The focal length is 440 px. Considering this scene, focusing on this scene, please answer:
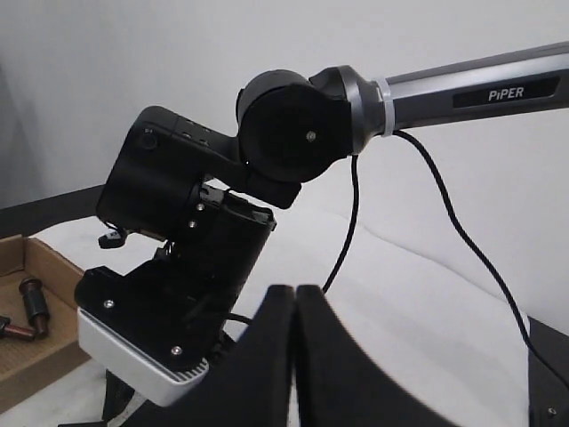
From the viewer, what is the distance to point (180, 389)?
0.754 feet

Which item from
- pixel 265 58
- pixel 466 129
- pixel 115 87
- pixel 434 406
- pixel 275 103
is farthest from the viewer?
pixel 115 87

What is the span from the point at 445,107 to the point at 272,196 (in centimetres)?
12.0

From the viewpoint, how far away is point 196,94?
3.052 feet

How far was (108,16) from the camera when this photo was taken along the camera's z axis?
3.209ft

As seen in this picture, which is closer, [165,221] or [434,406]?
[165,221]

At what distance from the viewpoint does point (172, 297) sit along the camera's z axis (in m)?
0.26

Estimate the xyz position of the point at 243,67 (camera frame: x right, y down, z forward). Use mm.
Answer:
(-82, -248, 855)

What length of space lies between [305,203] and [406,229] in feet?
0.66

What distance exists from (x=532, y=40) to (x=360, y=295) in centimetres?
42.6

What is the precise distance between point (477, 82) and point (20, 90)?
128.5 cm

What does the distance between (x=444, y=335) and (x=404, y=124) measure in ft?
1.40

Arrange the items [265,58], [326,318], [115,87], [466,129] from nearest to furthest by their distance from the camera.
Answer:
[326,318]
[466,129]
[265,58]
[115,87]

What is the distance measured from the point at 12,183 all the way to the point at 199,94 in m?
0.80

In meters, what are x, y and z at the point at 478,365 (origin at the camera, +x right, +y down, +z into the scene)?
(0.248, 0.219, 0.569)

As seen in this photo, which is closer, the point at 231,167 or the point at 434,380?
the point at 231,167

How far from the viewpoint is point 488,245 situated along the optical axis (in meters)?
0.74

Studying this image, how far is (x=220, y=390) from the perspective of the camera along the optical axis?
0.228 ft

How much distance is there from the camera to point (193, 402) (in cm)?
6.6

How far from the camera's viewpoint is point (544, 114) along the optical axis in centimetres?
64.9

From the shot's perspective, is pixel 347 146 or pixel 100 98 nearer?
pixel 347 146

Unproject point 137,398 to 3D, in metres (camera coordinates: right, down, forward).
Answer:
(-0.126, 0.173, 0.377)

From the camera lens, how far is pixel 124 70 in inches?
39.60
